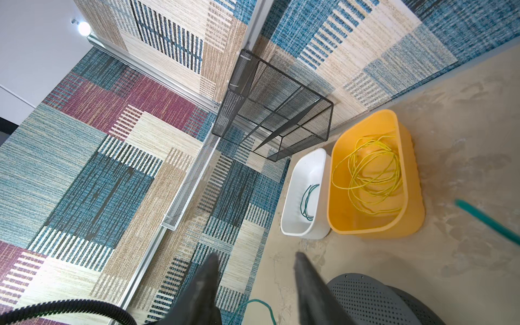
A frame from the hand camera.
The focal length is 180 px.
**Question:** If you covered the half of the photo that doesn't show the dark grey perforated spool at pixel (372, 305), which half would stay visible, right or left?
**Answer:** right

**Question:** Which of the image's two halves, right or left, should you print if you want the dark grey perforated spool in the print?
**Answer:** right

